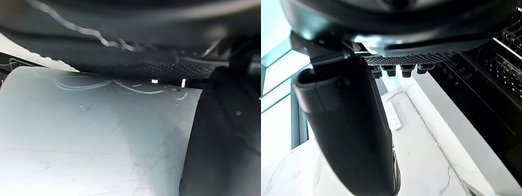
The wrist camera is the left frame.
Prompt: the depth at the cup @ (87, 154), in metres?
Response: about 0.077 m

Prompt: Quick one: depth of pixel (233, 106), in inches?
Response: about 1.7 in

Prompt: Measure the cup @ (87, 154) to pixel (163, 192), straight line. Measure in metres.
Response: about 0.035 m

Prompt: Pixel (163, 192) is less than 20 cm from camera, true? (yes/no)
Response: yes

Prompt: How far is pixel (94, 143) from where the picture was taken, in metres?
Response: about 0.078 m

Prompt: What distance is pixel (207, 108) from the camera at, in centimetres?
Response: about 5.8 cm

